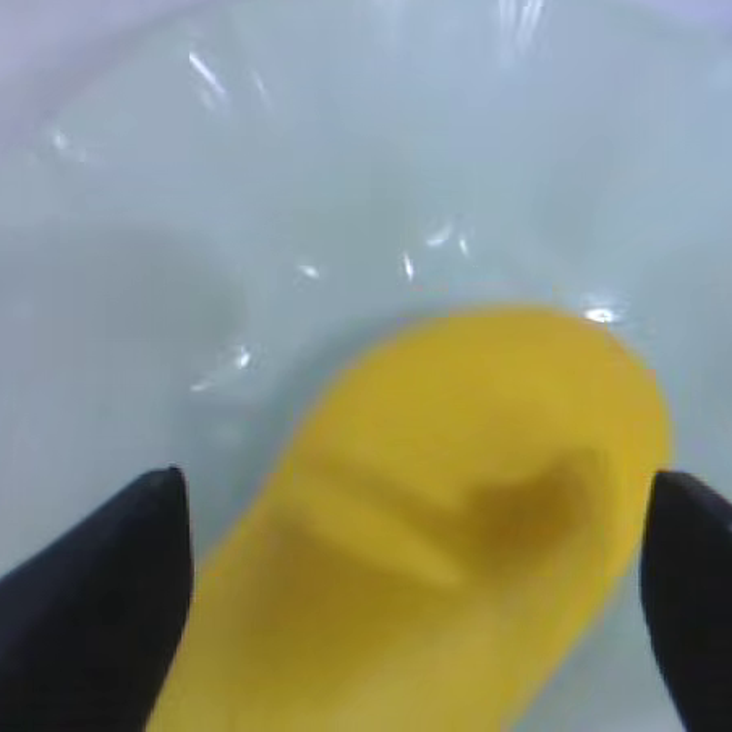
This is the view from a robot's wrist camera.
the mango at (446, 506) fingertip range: 1.7 cm
